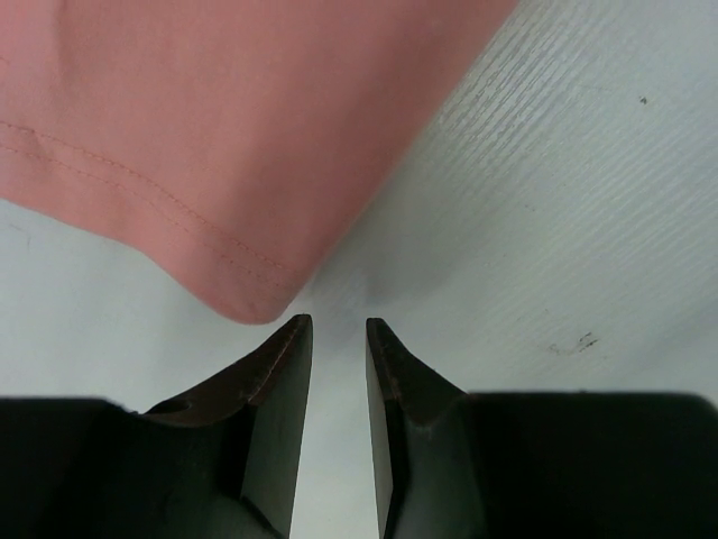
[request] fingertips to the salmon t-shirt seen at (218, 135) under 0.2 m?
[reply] yes
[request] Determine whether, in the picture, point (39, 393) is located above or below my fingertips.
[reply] below
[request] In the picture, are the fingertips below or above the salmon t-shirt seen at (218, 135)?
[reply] below
